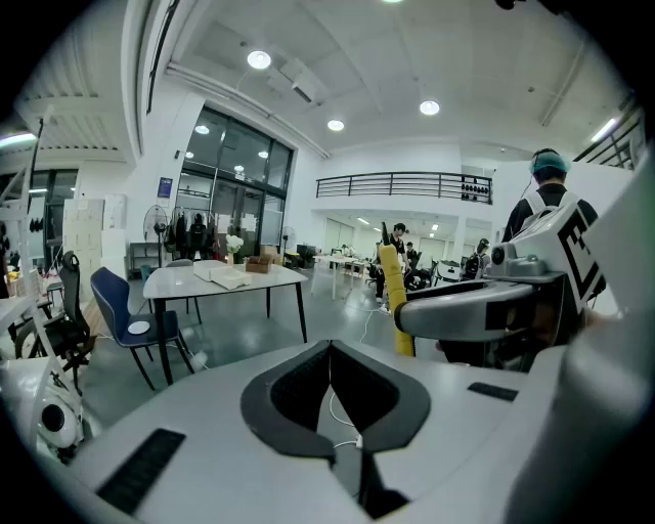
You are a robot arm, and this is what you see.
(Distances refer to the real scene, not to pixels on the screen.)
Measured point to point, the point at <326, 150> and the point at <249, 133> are 3.15 m apart.
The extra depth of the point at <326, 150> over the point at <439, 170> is 1.88 m.
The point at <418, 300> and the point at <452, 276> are 4.14 m apart.
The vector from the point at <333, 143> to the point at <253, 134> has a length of 2.98 m.
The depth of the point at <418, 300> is 0.11 m.
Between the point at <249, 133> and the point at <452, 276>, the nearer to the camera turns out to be the point at <452, 276>.
